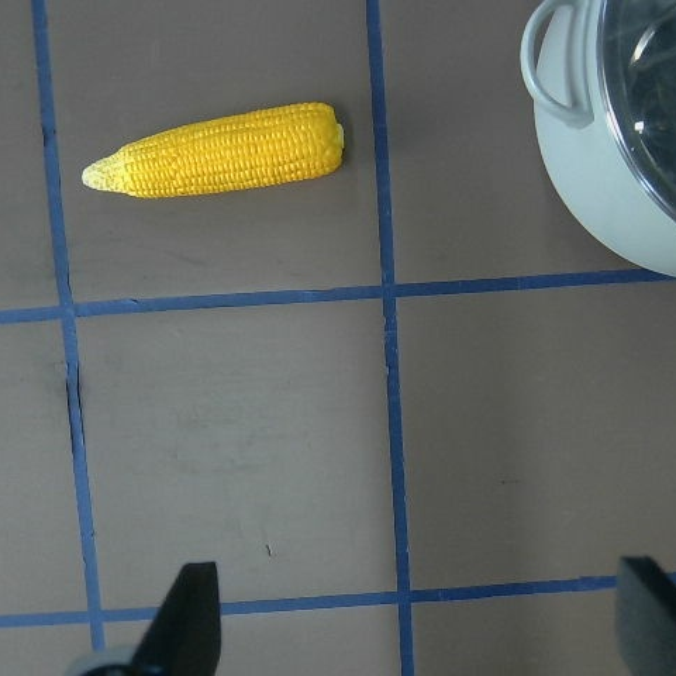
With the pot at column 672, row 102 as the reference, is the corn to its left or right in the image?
left
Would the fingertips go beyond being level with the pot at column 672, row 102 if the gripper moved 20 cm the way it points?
no
